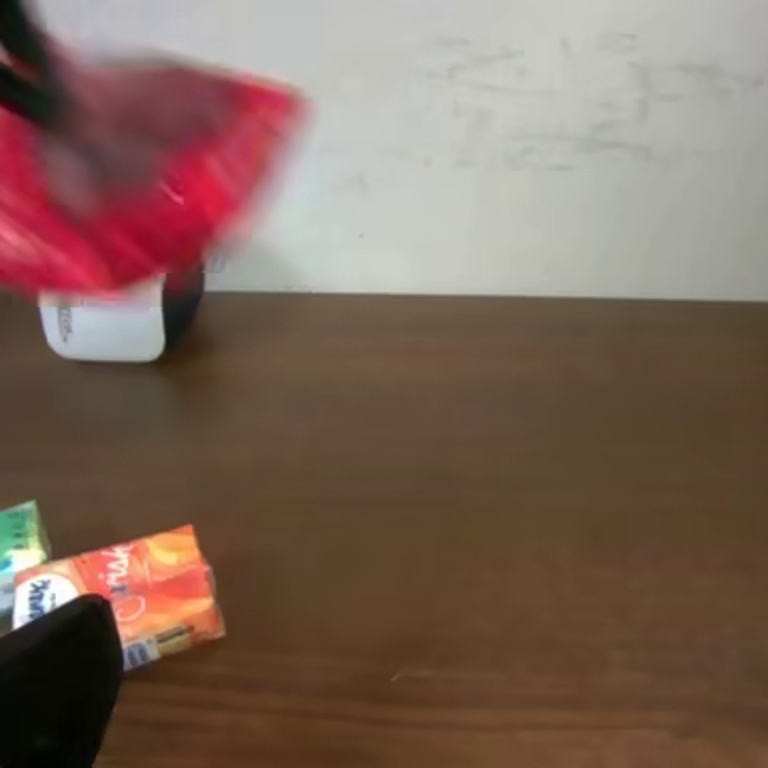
(1) Starting from the current fingertip position, how should the arm move in the gripper frame to reach the bag at (33, 173)?
(A) 126 millimeters left, then 42 millimeters up, then 140 millimeters forward
(B) 126 millimeters right, then 42 millimeters down, then 140 millimeters forward
(C) 126 millimeters right, then 42 millimeters up, then 140 millimeters forward
(D) 126 millimeters left, then 42 millimeters down, then 140 millimeters forward
Solution: (A) 126 millimeters left, then 42 millimeters up, then 140 millimeters forward
